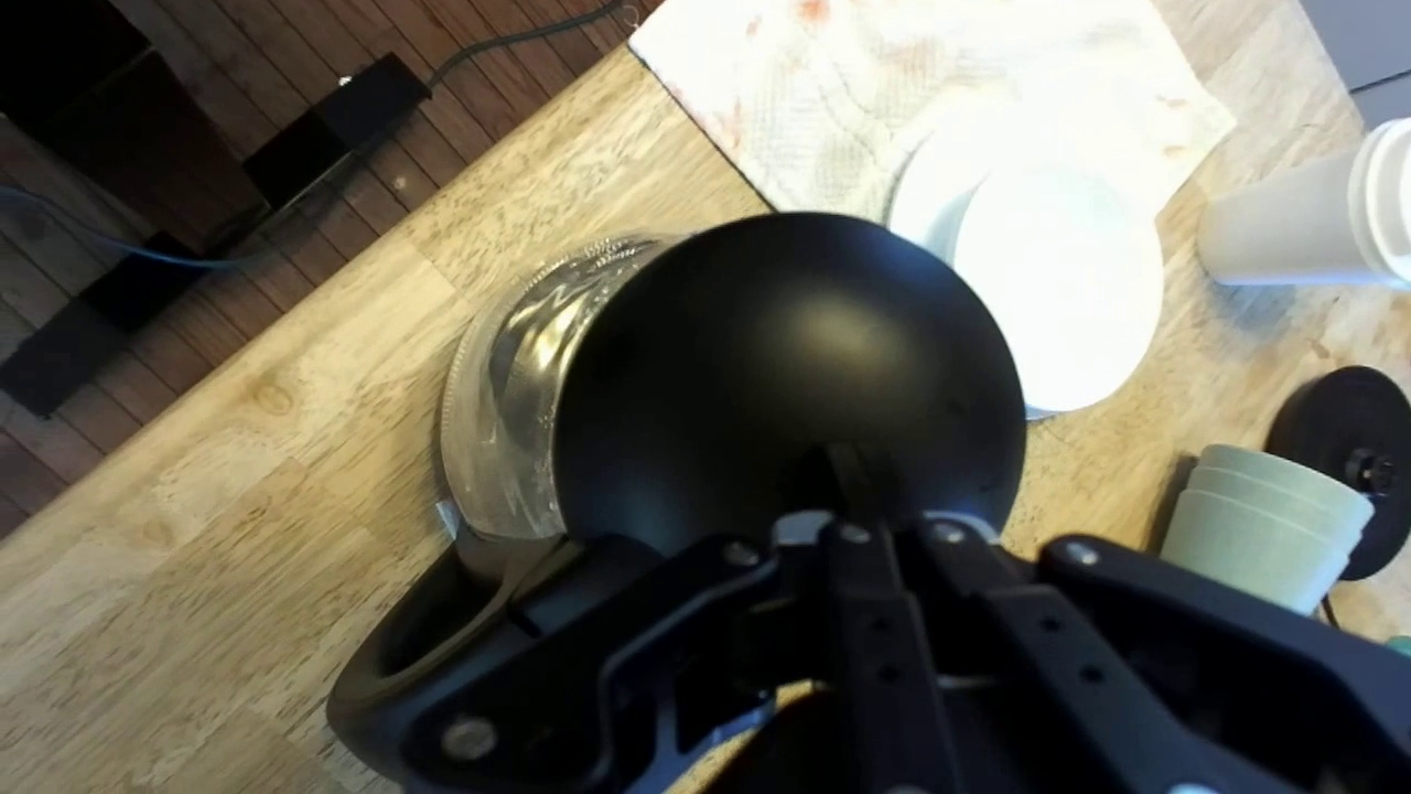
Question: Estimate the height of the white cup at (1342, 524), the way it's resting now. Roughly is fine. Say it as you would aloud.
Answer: Eighty-seven millimetres.

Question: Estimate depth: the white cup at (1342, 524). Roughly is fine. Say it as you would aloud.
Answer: Four hundred forty-six millimetres.

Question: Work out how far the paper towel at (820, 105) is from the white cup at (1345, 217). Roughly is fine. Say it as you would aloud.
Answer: Two hundred eighty millimetres.

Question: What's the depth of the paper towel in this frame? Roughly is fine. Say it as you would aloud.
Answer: Four hundred fifteen millimetres.

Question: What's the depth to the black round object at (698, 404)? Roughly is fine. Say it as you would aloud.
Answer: One hundred eighty millimetres.

